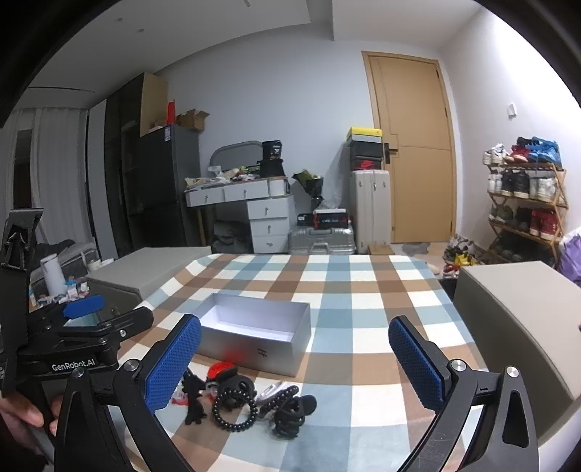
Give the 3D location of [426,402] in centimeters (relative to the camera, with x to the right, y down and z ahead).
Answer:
(5.0, 5.8, 6.1)

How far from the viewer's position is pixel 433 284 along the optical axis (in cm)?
46.2

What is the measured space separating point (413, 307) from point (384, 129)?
2071 millimetres

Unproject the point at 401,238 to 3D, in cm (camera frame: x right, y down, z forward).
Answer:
(110.5, -14.2, 216.7)

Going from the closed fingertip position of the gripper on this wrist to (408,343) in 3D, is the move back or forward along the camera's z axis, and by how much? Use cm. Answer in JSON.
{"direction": "back", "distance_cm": 4.6}

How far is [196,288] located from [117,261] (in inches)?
18.92

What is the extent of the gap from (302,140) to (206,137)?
42.82 inches

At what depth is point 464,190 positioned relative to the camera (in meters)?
1.83

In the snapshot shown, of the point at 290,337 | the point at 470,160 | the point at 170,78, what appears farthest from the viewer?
the point at 170,78

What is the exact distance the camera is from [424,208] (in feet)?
6.65

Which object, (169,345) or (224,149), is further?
(224,149)

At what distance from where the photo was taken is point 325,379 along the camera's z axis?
25.8 cm

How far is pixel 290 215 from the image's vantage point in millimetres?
1857

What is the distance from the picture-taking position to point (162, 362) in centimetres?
6.7

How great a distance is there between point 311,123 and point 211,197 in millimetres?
1198

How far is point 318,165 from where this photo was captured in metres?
2.07

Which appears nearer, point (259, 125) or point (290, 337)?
point (290, 337)

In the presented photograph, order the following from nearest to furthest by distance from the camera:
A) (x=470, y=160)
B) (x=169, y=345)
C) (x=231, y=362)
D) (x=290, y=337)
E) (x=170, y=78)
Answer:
1. (x=169, y=345)
2. (x=231, y=362)
3. (x=290, y=337)
4. (x=470, y=160)
5. (x=170, y=78)

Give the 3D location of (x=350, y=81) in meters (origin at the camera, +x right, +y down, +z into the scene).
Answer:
(0.551, -1.726, 1.731)

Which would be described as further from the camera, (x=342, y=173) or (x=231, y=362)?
(x=342, y=173)

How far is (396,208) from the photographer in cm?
208.5

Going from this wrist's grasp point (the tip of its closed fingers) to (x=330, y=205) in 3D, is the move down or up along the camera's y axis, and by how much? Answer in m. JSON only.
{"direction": "up", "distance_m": 0.421}

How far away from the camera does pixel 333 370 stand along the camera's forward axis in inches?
10.73

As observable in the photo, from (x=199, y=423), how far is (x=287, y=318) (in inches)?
8.53

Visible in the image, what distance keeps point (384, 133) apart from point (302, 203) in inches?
43.53

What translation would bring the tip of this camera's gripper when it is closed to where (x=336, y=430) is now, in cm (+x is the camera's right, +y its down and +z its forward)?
(4.2, 15.5, 5.2)

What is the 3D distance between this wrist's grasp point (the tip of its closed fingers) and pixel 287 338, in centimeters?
24.1
